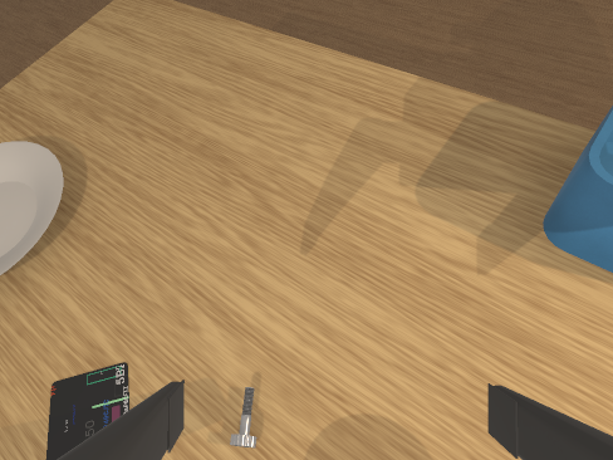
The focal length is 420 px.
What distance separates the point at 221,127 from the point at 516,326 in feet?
0.901

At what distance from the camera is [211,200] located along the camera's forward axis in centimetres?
32.8

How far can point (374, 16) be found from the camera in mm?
1540

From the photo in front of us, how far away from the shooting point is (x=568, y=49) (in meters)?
1.324

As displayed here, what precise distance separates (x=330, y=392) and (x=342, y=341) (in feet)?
0.103

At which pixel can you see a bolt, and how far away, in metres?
(245, 422), 0.230 metres

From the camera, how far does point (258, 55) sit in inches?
16.33

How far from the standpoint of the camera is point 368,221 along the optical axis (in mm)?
300

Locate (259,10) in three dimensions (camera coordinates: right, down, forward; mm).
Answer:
(-191, -874, 1666)

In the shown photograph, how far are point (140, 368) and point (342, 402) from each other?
0.132 m

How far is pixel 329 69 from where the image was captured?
389 millimetres

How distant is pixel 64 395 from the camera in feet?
0.850

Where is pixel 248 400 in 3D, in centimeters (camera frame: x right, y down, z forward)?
(-3.4, 9.9, 23.6)

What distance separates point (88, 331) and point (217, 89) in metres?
0.246

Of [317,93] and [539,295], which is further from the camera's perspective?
[317,93]

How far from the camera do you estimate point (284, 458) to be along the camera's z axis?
0.228 metres
